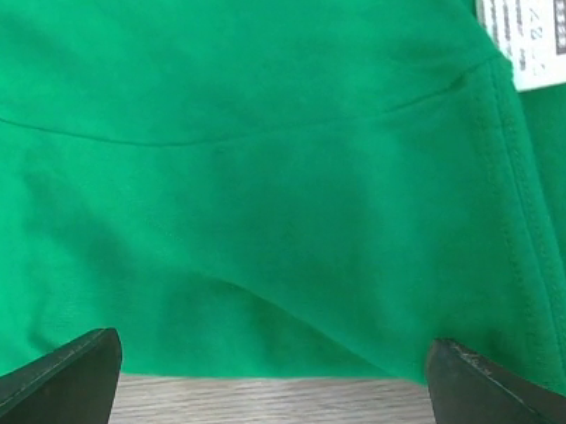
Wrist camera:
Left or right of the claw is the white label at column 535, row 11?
right

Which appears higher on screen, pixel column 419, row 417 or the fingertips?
the fingertips

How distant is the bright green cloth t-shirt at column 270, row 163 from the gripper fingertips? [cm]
about 6.4 cm

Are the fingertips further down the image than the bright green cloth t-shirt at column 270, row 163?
yes

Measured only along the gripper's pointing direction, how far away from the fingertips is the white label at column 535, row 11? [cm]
about 7.0 cm

